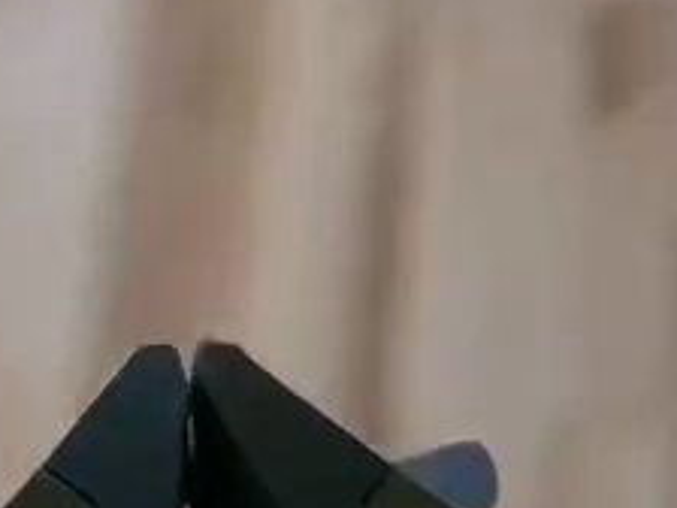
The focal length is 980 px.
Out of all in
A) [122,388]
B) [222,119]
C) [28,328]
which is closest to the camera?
[122,388]

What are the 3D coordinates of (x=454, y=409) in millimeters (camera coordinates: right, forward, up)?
(30, 285, -43)

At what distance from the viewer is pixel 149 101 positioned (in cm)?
25.4

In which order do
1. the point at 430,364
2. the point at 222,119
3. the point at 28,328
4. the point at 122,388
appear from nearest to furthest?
the point at 122,388 < the point at 28,328 < the point at 222,119 < the point at 430,364

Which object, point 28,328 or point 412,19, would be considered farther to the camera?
point 412,19

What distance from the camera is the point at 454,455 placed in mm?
284

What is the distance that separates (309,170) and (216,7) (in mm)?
51

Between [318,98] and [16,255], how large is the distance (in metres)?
0.095

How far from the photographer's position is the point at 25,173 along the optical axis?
238 mm

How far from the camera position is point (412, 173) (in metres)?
0.286

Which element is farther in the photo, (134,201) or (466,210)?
(466,210)

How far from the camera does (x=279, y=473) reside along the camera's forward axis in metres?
0.076

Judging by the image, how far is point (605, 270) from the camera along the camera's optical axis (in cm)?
31.1

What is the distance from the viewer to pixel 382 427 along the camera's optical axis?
0.275m

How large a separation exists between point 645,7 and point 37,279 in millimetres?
207

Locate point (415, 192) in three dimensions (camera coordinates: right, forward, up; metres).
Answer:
(0.020, 0.286, 0.017)

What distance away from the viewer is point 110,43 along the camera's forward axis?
0.822 feet

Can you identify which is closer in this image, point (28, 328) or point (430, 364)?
point (28, 328)

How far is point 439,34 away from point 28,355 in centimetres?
14.9

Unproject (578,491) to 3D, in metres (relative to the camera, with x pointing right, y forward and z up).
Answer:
(0.065, 0.300, -0.067)

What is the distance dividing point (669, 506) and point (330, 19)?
0.560 feet

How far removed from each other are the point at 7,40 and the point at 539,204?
159mm

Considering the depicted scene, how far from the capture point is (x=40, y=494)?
0.068 meters
